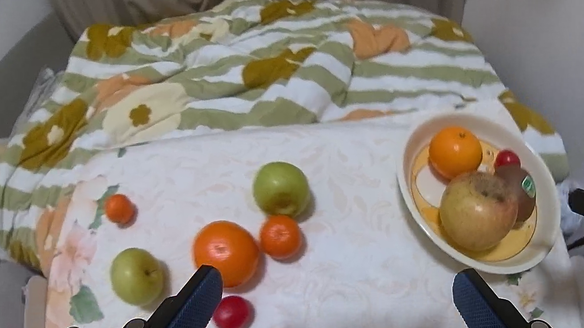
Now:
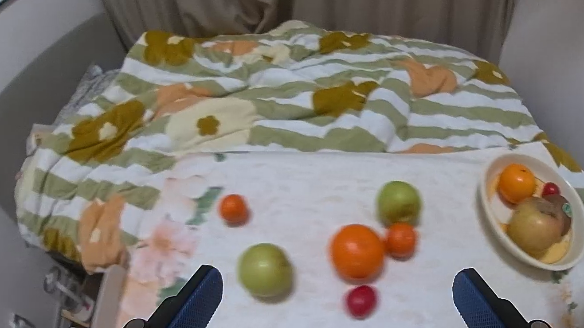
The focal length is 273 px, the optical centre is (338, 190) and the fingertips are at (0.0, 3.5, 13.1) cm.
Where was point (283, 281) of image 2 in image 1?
[152, 289]
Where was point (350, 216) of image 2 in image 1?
[232, 207]
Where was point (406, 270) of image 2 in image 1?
[292, 274]
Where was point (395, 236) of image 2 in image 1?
[270, 233]
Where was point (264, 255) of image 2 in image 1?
[127, 261]
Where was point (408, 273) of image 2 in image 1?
[294, 278]
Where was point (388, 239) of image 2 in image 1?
[262, 236]
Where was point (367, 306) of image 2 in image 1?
[238, 321]
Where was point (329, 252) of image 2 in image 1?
[192, 255]
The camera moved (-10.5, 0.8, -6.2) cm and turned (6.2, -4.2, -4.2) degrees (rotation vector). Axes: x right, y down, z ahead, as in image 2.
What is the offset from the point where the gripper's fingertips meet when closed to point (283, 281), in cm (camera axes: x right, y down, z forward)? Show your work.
Same point in image 1: (152, 289)
Lens distortion: too large to triangulate
Estimated depth ≈ 24.4 cm
Right of the camera ≈ -5.2 cm
Down from the camera ≈ 8.6 cm
From the fingertips = (right, down, depth) - fingertips = (-5.2, 8.6, 24.4) - (0.0, 3.5, 13.1) = (-5.2, 5.1, 11.3) cm
Between the fingers? no
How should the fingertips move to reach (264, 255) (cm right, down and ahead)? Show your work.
Same point in image 1: (127, 261)
Lens distortion: too large to triangulate
Estimated depth ≈ 24.3 cm
Right of the camera ≈ -6.9 cm
Down from the camera ≈ 6.0 cm
From the fingertips = (right, down, depth) - fingertips = (-6.9, 6.0, 24.3) - (0.0, 3.5, 13.1) = (-6.9, 2.5, 11.2) cm
Between the fingers? no
